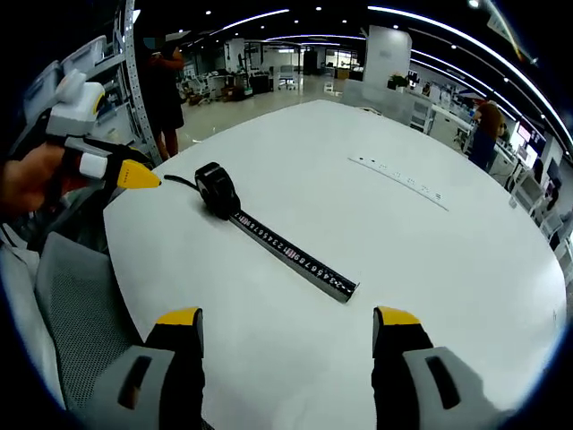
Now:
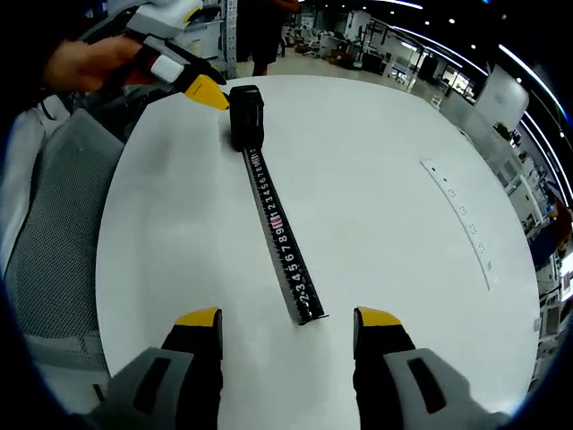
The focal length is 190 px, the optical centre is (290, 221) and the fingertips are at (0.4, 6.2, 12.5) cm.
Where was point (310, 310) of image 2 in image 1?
[347, 289]
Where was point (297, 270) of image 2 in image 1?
[324, 272]
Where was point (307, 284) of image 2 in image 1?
[335, 276]
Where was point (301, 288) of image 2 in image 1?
[333, 280]
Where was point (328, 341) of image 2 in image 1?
[370, 301]
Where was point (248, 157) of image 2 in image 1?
[237, 220]
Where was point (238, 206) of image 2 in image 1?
[255, 258]
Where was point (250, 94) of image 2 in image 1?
[215, 173]
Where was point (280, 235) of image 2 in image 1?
[299, 259]
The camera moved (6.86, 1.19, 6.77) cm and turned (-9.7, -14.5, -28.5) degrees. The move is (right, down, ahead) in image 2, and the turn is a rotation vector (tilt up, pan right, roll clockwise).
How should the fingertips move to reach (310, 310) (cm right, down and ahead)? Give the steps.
Match in image 1: (347, 289)
Lens distortion: small
Corrected for the turn = (347, 289) rotated by (9.7, 14.5, 28.5) degrees = (363, 291)
Disparity in x = 363 - 310 = 53 px
Pixels from centre = 363 - 290 = 73 px
Depth = (focal length · move right - pixels from centre · move ahead) / disparity = (190 · 6.86 - 73 · 6.77) / 53 = (1303.4 - 494.21) / 53 = 809.19 / 53 = 15.3 cm
Right of the camera ≈ 1.7 cm
Down from the camera ≈ 7.9 cm
From the fingertips = (right, down, depth) - fingertips = (1.7, 7.9, 15.3) - (0.4, 6.2, 12.5) = (1.3, 1.7, 2.8) cm
Would closing now pinch that exact spot? no
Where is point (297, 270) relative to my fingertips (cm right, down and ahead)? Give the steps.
Match in image 1: (324, 272)
Lens distortion: small
Corrected for the turn = (324, 272) rotated by (9.7, 14.5, 28.5) degrees = (350, 264)
Disparity in x = 350 - 297 = 53 px
Pixels from centre = 350 - 290 = 60 px
Depth = (focal length · move right - pixels from centre · move ahead) / disparity = (190 · 6.86 - 60 · 6.77) / 53 = (1303.4 - 406.2) / 53 = 897.2 / 53 = 16.9 cm
Right of the camera ≈ 0.7 cm
Down from the camera ≈ 4.5 cm
From the fingertips = (right, down, depth) - fingertips = (0.7, 4.5, 16.9) - (0.4, 6.2, 12.5) = (0.3, -1.7, 4.4) cm
Would closing now pinch that exact spot? no
